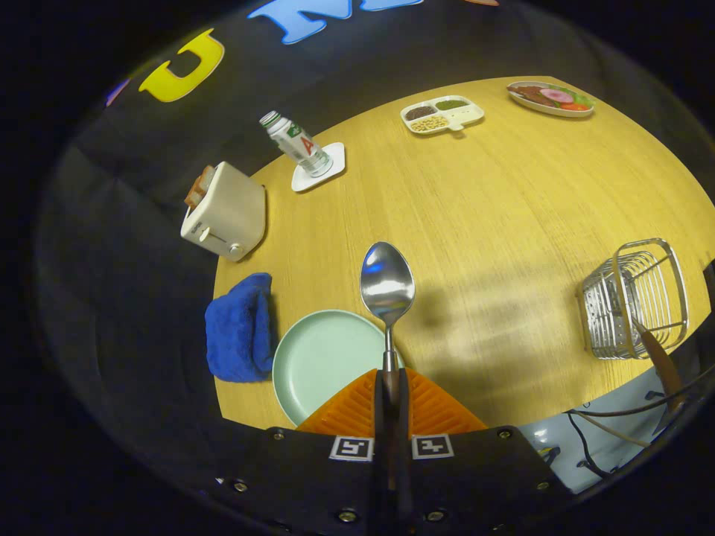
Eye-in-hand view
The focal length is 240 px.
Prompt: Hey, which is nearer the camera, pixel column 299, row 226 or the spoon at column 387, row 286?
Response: The closer one is the spoon at column 387, row 286.

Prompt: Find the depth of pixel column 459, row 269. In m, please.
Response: I'd estimate 0.266 meters.

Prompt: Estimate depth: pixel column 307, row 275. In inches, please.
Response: Roughly 15.4 inches.

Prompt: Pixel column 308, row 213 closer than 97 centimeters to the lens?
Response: Yep

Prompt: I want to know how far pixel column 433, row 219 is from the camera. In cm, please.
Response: Pixel column 433, row 219 sits about 31.3 centimeters away.

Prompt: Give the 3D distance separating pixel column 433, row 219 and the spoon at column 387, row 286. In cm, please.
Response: Looks like 20.2 centimeters.

